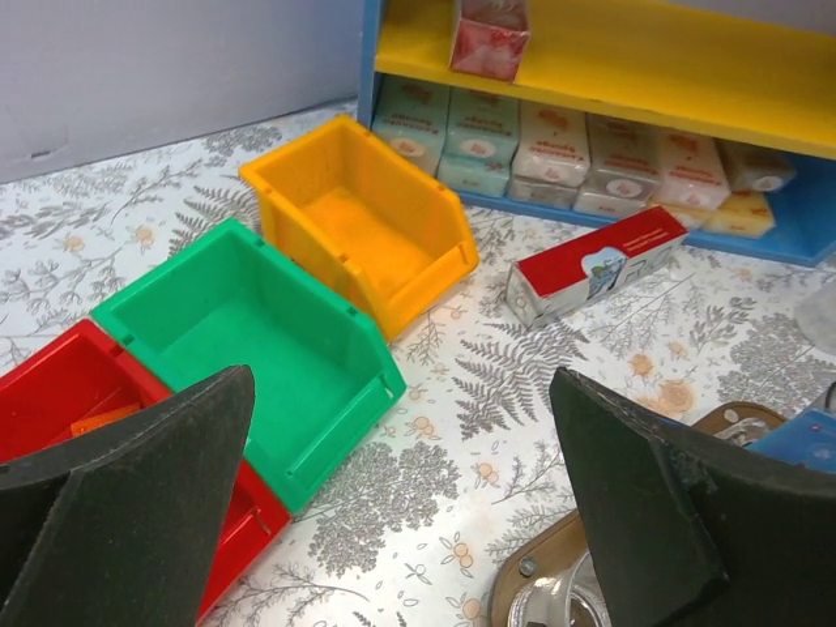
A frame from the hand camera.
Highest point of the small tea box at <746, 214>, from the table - 4 centimetres.
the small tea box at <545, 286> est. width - 6 centimetres.
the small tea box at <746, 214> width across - 5 centimetres.
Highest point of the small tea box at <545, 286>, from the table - 5 centimetres.
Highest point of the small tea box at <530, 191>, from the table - 4 centimetres.
